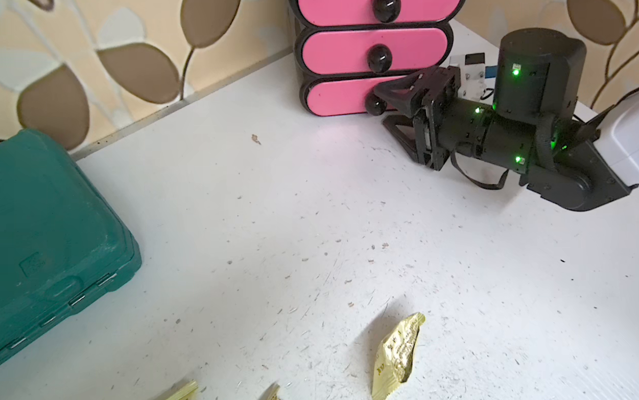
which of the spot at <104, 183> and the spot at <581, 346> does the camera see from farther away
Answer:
the spot at <104, 183>
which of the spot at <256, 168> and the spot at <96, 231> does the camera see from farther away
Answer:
the spot at <256, 168>
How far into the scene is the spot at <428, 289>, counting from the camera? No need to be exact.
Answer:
approx. 355 mm
